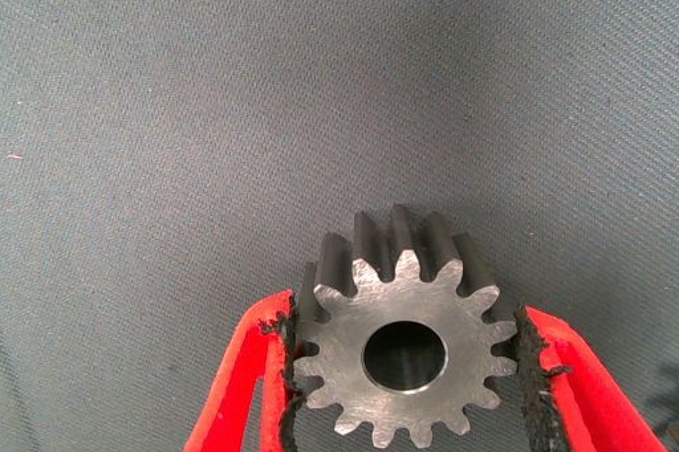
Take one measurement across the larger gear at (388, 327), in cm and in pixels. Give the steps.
Actual size ~ 3.7 cm
Endpoints: (297, 327), (515, 327)
Size in the image = 515 - 297 = 218 px
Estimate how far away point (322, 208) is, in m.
0.114
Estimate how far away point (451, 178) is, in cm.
11.2
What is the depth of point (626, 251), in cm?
11.8
